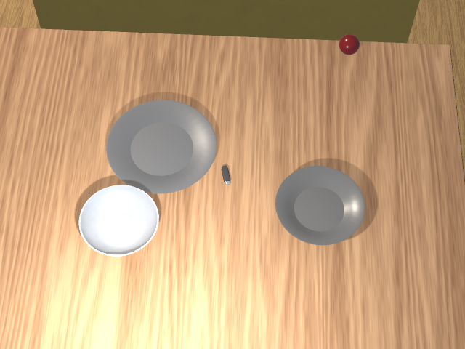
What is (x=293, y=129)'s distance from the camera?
1.656 metres

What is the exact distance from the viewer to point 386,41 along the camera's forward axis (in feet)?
7.545

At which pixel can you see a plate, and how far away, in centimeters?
[161,146], 162.8 centimeters

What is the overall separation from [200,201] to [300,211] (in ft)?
0.620

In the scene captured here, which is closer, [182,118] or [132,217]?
[132,217]

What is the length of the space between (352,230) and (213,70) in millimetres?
456

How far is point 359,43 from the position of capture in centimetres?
172.6

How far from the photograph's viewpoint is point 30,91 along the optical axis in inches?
66.72

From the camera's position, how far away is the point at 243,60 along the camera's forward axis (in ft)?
5.705

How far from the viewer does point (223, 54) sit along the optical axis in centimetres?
174.7

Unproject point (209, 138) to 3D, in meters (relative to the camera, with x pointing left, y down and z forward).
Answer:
(0.045, -0.070, 1.627)

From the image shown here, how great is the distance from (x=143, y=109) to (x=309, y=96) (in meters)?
0.336

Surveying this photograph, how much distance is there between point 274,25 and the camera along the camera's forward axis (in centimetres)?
226.4

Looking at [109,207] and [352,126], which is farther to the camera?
[352,126]

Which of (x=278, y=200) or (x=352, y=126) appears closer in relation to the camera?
(x=278, y=200)

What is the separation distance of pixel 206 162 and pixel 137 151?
138mm

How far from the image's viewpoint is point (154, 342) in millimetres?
1437

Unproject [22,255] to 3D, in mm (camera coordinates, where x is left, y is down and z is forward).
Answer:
(380, 147, 1515)
